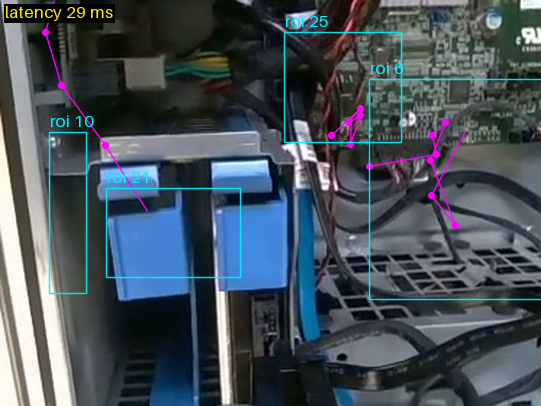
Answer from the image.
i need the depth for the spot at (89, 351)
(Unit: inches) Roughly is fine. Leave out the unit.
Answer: 8
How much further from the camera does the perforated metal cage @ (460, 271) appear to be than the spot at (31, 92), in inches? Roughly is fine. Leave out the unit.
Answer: 6
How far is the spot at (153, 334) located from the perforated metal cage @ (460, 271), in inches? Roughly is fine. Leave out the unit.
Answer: 6
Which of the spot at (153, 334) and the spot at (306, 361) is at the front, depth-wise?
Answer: spot at (306, 361)
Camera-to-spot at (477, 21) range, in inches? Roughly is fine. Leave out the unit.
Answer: 12
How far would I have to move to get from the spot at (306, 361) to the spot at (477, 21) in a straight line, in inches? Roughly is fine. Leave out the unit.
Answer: 9
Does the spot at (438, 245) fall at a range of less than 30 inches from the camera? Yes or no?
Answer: yes
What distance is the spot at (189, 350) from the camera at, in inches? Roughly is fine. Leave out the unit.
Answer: 10
